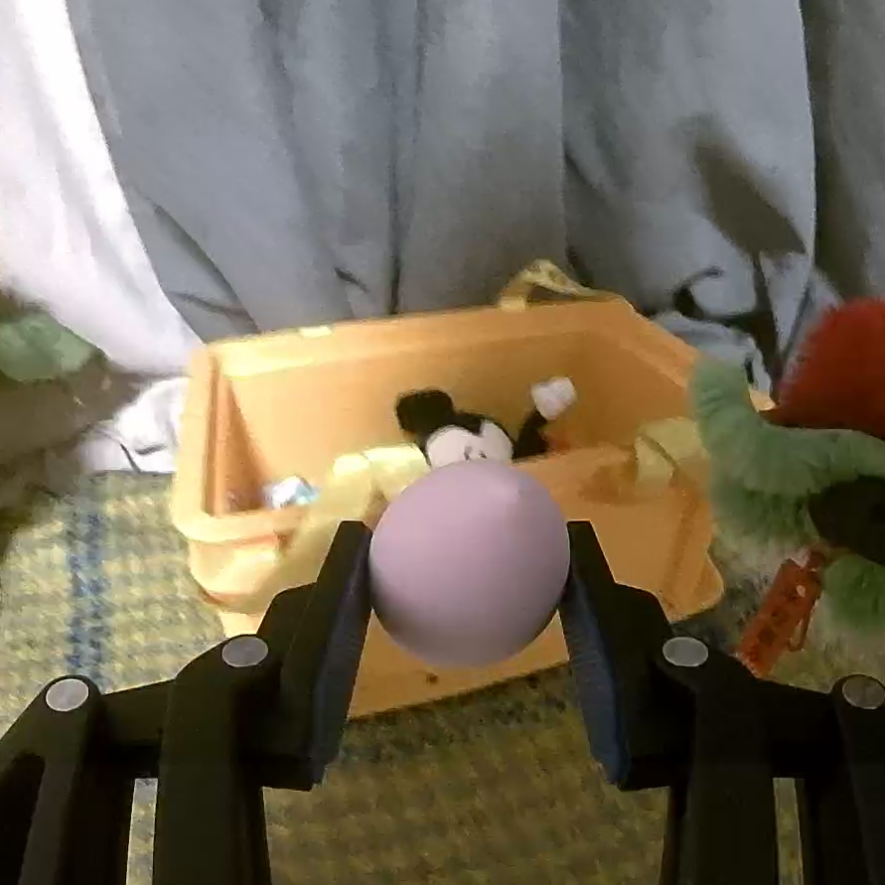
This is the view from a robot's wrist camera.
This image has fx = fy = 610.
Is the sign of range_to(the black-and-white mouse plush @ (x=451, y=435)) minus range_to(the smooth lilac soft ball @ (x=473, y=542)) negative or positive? positive
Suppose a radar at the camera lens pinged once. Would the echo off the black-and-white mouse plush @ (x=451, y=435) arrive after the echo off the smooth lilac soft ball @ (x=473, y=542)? yes
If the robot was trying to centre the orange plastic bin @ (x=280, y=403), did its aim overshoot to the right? yes
